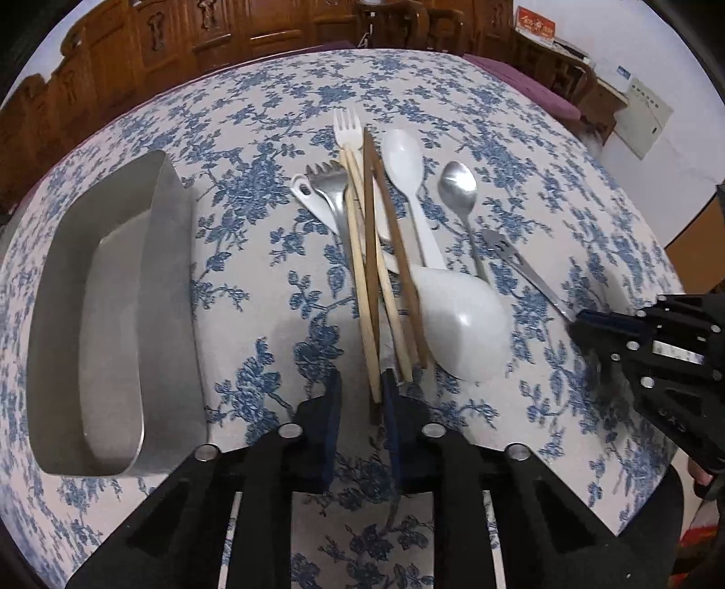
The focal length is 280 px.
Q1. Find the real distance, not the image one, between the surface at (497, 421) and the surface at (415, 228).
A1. 5.0 inches

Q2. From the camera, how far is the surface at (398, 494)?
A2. 4.4 inches

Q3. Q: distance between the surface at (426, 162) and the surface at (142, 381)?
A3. 9.5 inches

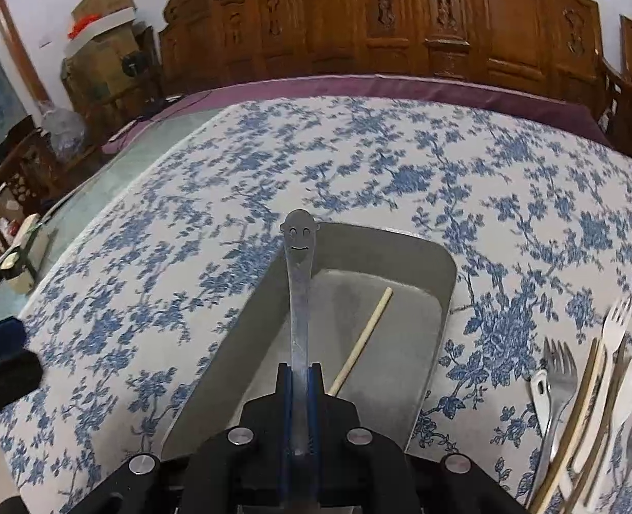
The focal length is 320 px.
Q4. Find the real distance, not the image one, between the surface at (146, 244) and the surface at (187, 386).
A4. 8.8 inches

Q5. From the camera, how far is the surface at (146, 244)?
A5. 14.5 inches

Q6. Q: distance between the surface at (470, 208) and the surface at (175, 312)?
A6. 12.3 inches

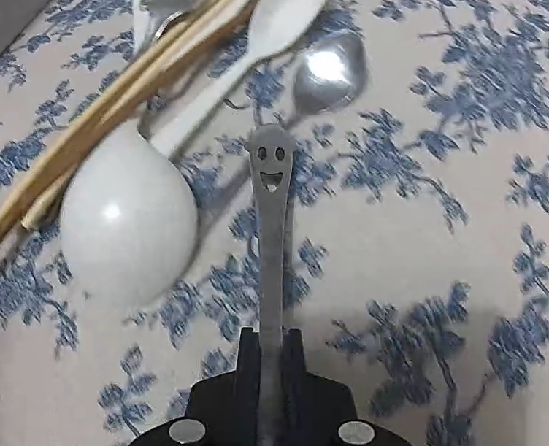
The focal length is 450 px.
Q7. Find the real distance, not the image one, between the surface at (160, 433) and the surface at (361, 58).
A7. 6.9 inches

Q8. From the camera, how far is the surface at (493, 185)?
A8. 6.9 inches

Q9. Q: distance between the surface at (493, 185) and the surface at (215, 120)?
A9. 4.9 inches

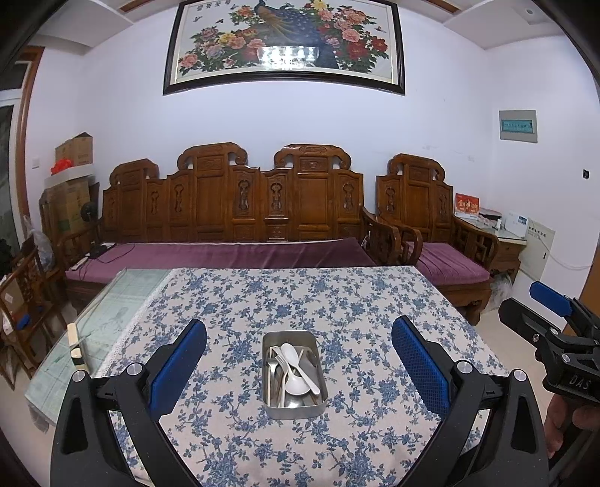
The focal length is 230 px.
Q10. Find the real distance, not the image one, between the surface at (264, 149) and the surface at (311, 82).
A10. 23.6 inches

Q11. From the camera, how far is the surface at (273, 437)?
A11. 12.7 inches

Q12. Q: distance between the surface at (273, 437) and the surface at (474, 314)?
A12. 60.8 inches

